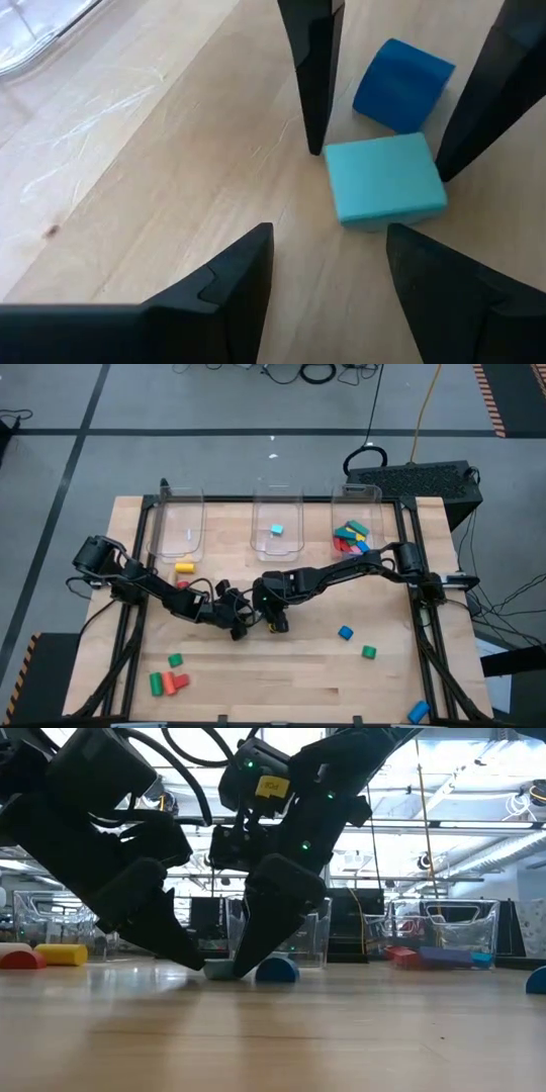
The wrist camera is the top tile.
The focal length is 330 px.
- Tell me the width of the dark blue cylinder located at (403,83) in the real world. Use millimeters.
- 29 millimeters
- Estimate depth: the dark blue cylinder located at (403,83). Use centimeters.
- 12.4 centimeters
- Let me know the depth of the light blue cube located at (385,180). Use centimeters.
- 10.9 centimeters
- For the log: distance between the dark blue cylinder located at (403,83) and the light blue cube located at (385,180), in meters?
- 0.041 meters
